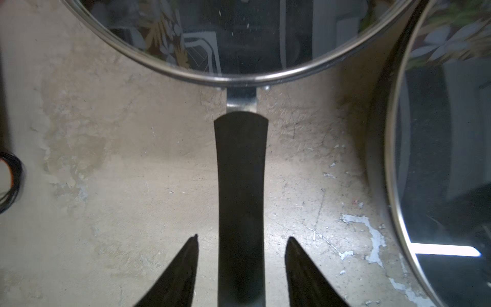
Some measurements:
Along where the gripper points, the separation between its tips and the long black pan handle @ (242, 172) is three centimetres.
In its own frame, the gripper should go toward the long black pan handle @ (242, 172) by zero centimetres to the left and three centimetres up.
